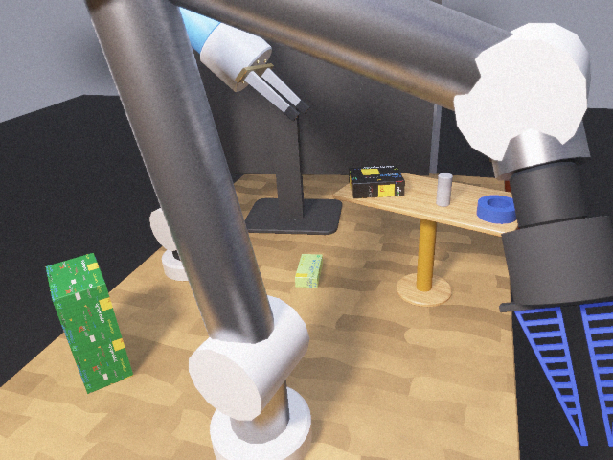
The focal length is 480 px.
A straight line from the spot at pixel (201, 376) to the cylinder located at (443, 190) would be 0.435 m long.
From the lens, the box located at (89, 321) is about 0.646 m away.
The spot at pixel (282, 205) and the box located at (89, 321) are 0.544 m apart.
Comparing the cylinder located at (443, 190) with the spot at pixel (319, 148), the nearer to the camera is the cylinder located at (443, 190).
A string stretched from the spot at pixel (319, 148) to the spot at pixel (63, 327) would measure 0.625 m.
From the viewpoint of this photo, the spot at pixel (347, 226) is 1.092 m away.
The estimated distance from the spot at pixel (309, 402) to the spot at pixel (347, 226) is 0.506 m.
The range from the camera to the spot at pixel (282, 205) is 1.104 m.
